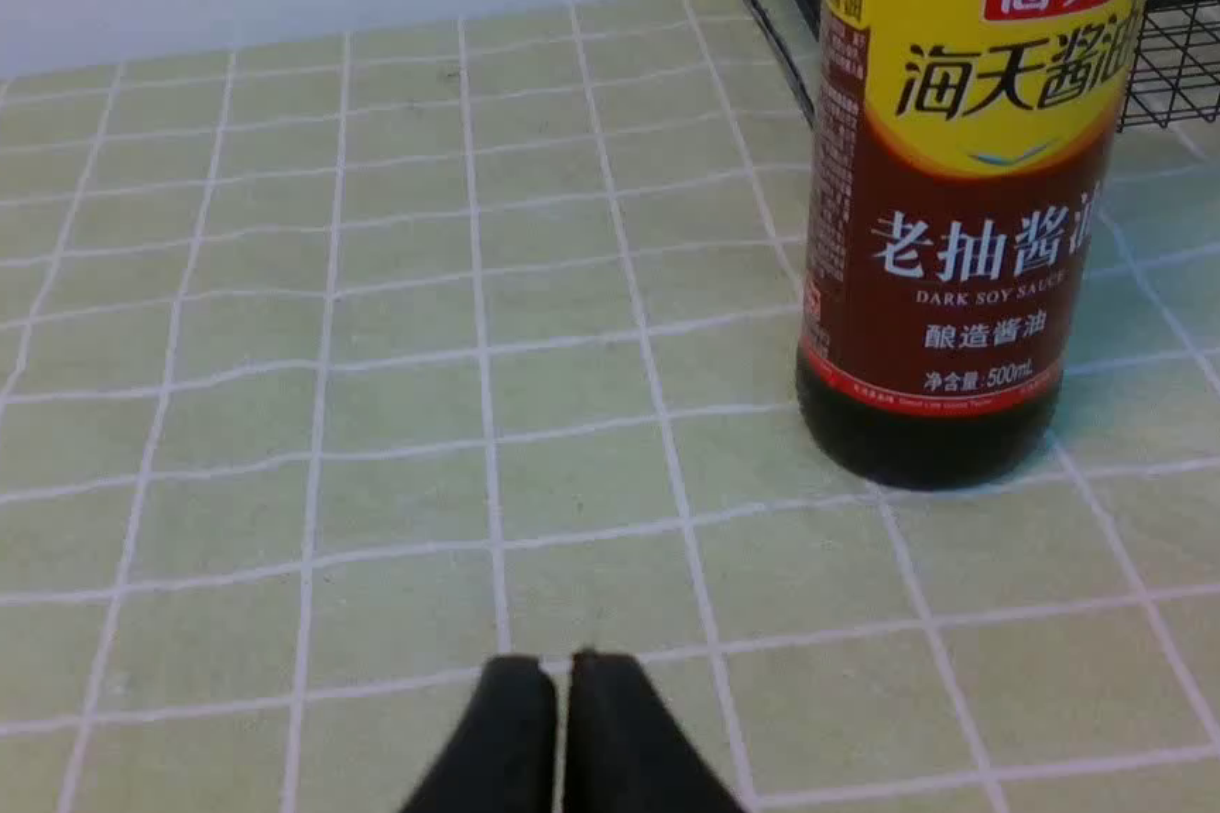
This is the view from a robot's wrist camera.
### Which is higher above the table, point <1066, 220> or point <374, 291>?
It's point <1066, 220>.

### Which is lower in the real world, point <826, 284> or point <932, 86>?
Point <826, 284> is lower.

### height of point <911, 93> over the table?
Its height is 11.0 cm.

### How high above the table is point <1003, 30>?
It's 12.5 cm up.

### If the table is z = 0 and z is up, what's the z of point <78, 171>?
Its height is 0.0 cm.

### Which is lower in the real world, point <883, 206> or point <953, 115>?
It's point <883, 206>.

